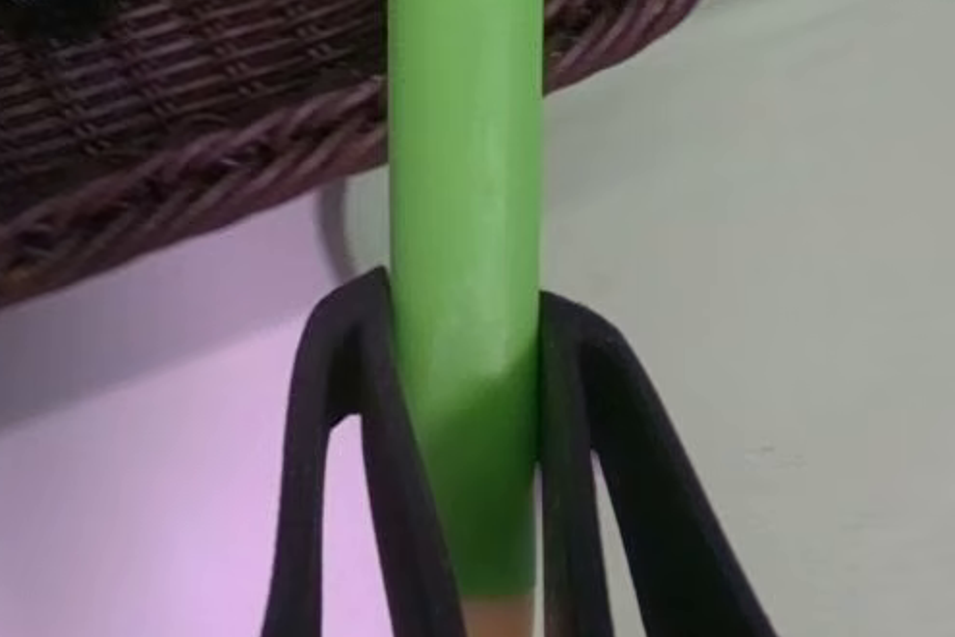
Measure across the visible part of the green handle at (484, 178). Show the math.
Actual size ≈ 1.4 cm
Edge pixels: (390, 178), (539, 178)
Size in the image = 539 - 390 = 149 px
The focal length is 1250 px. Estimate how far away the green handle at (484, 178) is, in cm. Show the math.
Depth = focal length * actual size / size in the image = 1250 * 1.4 / 149 = 11.7 cm
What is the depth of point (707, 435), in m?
0.317
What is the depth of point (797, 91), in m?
0.320
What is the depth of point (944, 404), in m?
0.312
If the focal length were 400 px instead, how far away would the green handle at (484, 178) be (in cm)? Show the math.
Depth = focal length * actual size / size in the image = 400 * 1.4 / 149 = 3.8 cm
